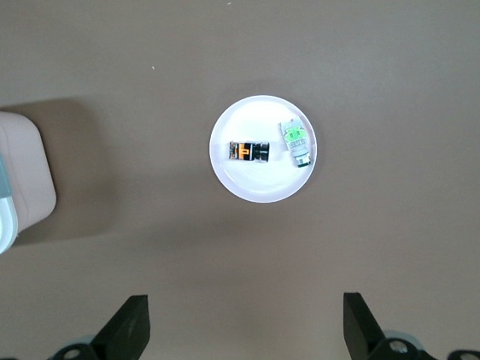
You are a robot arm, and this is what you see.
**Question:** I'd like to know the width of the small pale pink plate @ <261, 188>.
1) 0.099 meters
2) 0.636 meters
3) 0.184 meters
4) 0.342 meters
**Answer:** 3) 0.184 meters

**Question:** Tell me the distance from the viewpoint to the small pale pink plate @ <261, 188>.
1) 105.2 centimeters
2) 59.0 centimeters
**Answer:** 2) 59.0 centimeters

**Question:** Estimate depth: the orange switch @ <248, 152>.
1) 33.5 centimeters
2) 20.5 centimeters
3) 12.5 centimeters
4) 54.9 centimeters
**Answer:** 4) 54.9 centimeters

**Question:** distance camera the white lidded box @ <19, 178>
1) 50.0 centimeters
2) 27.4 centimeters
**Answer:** 1) 50.0 centimeters

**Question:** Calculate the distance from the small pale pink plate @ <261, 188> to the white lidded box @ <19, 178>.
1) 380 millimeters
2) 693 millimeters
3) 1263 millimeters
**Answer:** 1) 380 millimeters

